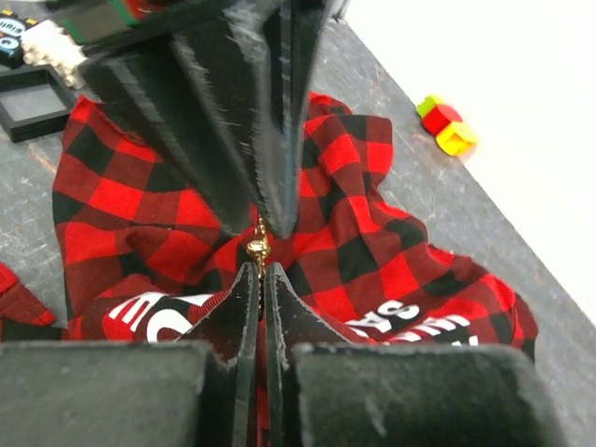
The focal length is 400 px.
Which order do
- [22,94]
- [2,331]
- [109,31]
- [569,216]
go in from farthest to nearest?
[569,216], [22,94], [2,331], [109,31]

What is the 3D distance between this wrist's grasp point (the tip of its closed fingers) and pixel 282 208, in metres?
0.026

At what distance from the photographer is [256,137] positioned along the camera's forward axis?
0.379 ft

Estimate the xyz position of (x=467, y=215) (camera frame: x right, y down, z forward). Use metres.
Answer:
(0.227, -0.011, 0.558)

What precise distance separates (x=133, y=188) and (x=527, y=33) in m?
0.540

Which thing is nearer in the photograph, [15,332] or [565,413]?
[15,332]

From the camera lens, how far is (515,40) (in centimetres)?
56.7

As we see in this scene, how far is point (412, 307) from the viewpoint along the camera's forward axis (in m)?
0.371

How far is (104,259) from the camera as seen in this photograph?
0.907ft

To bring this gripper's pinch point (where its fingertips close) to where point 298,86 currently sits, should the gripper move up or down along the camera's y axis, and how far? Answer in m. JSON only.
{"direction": "up", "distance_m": 0.060}

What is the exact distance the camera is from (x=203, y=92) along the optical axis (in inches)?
4.40

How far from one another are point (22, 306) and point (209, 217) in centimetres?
15.5

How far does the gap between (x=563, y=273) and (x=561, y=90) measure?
0.790ft

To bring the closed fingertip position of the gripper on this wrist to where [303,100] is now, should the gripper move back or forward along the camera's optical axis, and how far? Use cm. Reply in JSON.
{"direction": "back", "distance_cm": 1.8}

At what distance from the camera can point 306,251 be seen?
0.374 meters

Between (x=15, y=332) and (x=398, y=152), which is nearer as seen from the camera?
(x=15, y=332)

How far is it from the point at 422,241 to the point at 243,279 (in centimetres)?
33.2

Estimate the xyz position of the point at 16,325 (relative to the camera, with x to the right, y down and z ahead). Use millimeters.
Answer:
(-185, 67, 249)

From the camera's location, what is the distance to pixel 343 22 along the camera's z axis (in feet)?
2.465

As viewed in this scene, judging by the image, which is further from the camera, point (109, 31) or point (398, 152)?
point (398, 152)

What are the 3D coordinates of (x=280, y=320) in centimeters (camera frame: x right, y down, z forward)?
(-0.4, 2.2, 9.0)

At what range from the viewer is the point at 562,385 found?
451mm

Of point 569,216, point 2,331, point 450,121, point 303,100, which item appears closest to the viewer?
point 303,100

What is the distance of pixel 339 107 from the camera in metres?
0.548

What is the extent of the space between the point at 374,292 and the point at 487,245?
0.239 metres

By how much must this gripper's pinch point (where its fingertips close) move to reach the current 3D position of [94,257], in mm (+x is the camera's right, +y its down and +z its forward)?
(-131, 7, 125)

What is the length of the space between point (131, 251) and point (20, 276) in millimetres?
88
